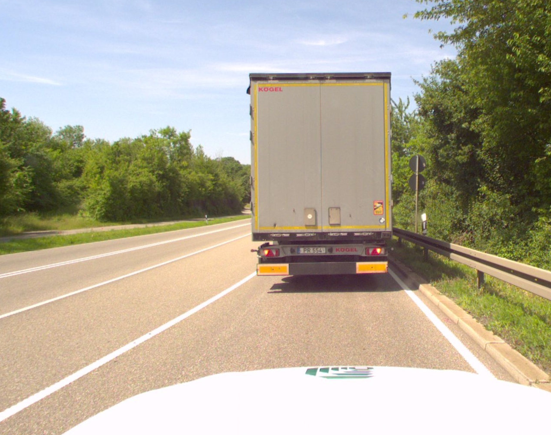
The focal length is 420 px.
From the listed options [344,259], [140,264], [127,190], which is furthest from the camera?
[127,190]

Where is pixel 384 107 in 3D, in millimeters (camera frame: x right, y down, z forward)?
(2003, -1959, 7328)

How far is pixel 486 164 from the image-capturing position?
13.4 meters

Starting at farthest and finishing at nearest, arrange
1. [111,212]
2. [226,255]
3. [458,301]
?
[111,212] > [226,255] > [458,301]

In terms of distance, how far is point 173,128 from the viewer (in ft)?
226

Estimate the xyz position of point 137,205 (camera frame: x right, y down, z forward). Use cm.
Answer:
(-1500, -139, 4984)

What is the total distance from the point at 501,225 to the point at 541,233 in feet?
11.6

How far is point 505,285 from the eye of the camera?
6271 mm

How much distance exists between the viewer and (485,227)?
12661 mm

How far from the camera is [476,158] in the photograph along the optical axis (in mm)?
13417

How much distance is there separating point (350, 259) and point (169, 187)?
51946mm

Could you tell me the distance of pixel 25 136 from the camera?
48943 mm

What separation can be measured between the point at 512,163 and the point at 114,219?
40542mm

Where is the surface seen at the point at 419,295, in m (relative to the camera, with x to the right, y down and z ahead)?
(2.51, 1.33, 6.99)

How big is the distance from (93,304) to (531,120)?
10.7m

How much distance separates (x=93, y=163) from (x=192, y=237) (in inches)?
2079

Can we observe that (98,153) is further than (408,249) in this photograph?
Yes

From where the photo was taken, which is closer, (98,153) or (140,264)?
(140,264)

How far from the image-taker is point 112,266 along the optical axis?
1247cm

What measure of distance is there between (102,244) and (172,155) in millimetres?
48851

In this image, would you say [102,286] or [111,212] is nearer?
[102,286]

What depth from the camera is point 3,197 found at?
31227mm

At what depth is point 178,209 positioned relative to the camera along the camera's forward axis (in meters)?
62.8
